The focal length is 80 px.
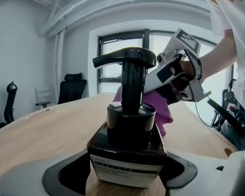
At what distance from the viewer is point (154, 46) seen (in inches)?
48.01

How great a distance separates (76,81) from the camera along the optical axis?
1331mm

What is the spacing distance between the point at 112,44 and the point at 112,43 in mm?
33

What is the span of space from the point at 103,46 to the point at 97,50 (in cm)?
13.3

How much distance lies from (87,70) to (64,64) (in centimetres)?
68.2

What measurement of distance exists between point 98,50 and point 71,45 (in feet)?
1.97

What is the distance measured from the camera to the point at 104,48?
4.839 ft

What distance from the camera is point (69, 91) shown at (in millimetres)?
1263

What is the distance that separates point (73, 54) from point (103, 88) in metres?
0.93

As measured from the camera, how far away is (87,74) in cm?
136.4

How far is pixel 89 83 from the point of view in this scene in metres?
1.43

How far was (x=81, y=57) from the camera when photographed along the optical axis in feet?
4.38

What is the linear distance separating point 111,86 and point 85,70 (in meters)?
0.57

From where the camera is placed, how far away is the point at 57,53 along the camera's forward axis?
1.28 meters

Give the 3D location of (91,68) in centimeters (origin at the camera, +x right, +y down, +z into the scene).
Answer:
(-56.9, -57.5, 143.1)

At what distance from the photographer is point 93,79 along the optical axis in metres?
1.50

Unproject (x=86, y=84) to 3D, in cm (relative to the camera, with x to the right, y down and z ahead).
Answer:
(-66.0, -25.6, 138.9)

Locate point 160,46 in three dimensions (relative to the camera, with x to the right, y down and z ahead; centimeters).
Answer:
(63.4, -88.5, 118.6)
